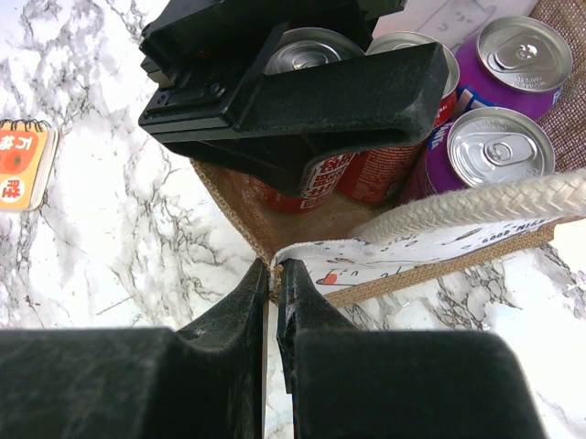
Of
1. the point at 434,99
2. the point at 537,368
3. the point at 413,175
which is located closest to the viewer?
the point at 434,99

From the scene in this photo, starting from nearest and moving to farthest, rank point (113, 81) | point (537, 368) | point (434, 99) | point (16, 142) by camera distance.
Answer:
point (434, 99)
point (537, 368)
point (16, 142)
point (113, 81)

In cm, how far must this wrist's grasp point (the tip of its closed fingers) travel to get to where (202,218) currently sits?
16.5

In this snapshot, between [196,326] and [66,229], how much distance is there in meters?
0.275

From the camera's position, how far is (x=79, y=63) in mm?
357

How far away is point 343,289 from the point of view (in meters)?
0.260

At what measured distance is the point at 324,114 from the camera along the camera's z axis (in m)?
0.088

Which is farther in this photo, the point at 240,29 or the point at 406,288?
the point at 406,288

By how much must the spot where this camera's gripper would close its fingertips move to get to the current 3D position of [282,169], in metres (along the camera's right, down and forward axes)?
(0.001, -0.041, 0.008)

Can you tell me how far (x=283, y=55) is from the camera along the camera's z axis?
0.512 ft

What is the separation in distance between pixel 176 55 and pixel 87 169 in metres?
0.244

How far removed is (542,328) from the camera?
26.1 cm

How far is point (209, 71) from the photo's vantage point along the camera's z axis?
117 mm

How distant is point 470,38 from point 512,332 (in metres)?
0.204

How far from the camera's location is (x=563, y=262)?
0.910 ft

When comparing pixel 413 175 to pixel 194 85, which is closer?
pixel 194 85

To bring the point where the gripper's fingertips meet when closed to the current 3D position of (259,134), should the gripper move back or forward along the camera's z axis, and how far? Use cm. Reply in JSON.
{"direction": "back", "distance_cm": 4.7}

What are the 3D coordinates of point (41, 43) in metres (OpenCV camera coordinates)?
(-0.261, -0.184, 0.367)

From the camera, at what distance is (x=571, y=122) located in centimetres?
20.2

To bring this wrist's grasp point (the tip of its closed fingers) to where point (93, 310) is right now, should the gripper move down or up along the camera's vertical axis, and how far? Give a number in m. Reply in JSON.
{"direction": "down", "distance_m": 0.051}

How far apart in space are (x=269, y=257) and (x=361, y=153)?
0.108 meters

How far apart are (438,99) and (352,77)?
21 millimetres

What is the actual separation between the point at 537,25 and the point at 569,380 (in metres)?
0.234

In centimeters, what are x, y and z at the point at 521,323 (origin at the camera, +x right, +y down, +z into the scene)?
(16.7, 7.5, 26.3)

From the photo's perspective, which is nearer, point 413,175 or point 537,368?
point 413,175

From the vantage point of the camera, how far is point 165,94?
0.127m

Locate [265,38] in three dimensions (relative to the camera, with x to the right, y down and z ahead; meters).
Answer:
(-0.009, -0.055, 0.107)
